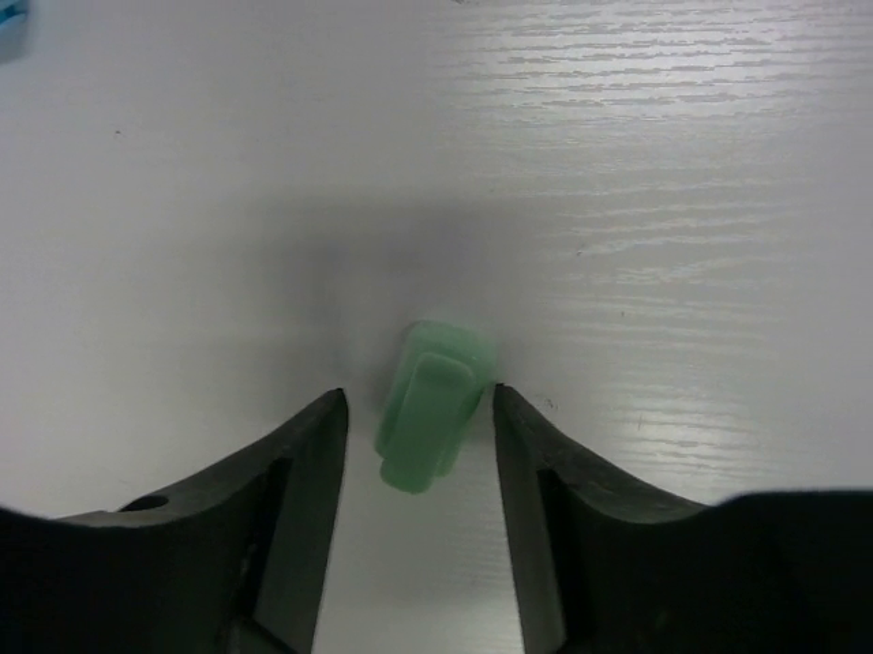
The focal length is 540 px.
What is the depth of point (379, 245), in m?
0.144
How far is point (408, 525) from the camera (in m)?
0.167
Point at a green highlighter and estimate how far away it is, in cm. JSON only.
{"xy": [446, 371], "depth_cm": 13.8}
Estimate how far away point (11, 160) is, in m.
0.147
